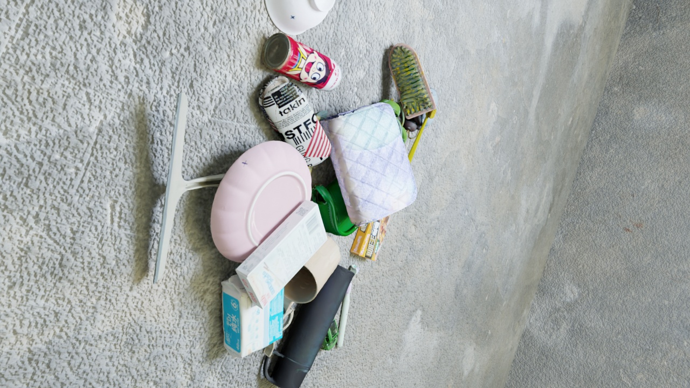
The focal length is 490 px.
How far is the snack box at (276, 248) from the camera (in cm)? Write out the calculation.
Edge pixels: (246, 291), (321, 217)
Actual size across the line of sight ≈ 15.8 cm
Apparent size = √((321 - 246)² + (291 - 217)²) = 105 px
Depth = focal length · actual size / apparent size = 490 · 15.8 / 105 = 73.7 cm
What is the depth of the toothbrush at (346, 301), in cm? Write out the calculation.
Edge pixels: (354, 264), (337, 348)
Actual size across the line of sight ≈ 18.3 cm
Apparent size = √((354 - 337)² + (348 - 264)²) = 86 px
Depth = focal length · actual size / apparent size = 490 · 18.3 / 86 = 104.3 cm
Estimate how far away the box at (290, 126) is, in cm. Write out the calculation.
Edge pixels: (268, 80), (320, 163)
Actual size across the line of sight ≈ 15.4 cm
Apparent size = √((320 - 268)² + (163 - 80)²) = 98 px
Depth = focal length · actual size / apparent size = 490 · 15.4 / 98 = 77.0 cm
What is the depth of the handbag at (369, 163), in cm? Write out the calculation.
Edge pixels: (355, 109), (386, 216)
Actual size across the line of sight ≈ 19.5 cm
Apparent size = √((386 - 355)² + (216 - 109)²) = 111 px
Depth = focal length · actual size / apparent size = 490 · 19.5 / 111 = 86.1 cm
